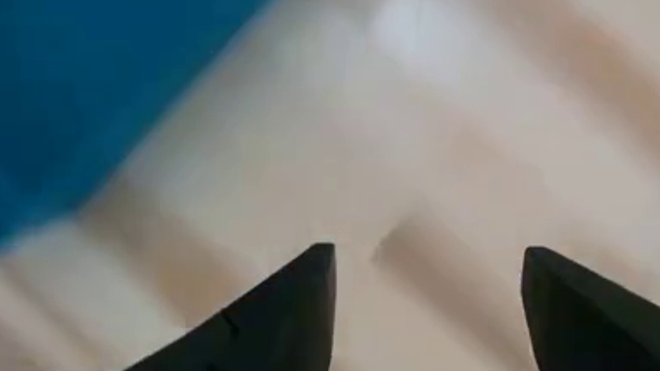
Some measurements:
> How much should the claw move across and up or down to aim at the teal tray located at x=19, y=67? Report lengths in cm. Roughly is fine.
19 cm to the left and 1 cm up.
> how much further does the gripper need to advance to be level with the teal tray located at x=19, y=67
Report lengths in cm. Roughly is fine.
19 cm from the fingertips.
